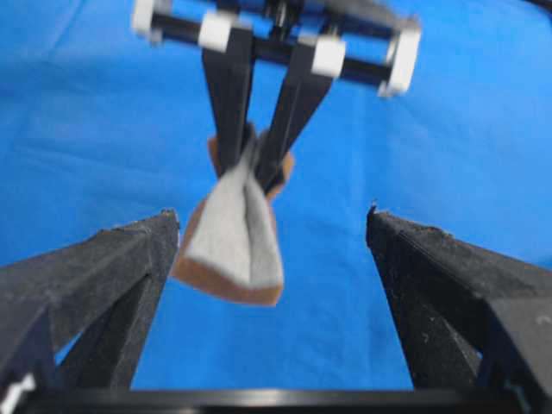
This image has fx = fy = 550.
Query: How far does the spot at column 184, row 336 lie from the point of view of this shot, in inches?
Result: 13.3
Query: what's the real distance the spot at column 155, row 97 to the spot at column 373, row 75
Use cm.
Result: 24.0
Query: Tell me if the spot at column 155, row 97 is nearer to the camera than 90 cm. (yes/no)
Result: yes
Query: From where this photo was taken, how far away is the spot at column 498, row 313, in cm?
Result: 8.9
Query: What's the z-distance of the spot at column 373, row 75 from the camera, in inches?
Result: 9.5
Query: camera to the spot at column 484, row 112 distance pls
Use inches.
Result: 19.4
